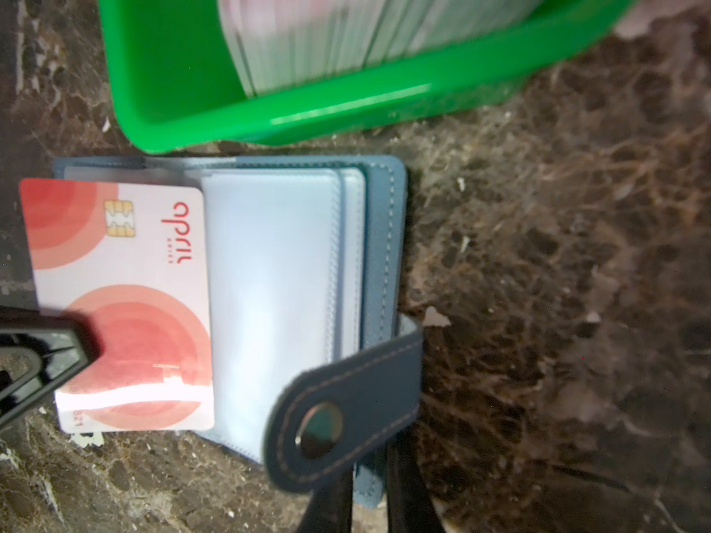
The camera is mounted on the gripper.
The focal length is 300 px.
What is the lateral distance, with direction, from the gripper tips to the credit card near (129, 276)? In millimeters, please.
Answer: 81mm left, more or less.
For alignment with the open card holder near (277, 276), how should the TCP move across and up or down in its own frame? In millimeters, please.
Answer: The gripper should go 29mm left and 45mm up.
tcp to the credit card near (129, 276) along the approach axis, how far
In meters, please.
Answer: About 0.027m.
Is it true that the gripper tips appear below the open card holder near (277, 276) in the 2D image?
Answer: Yes.
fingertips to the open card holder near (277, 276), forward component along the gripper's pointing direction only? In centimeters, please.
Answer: Around 2.2cm to go.
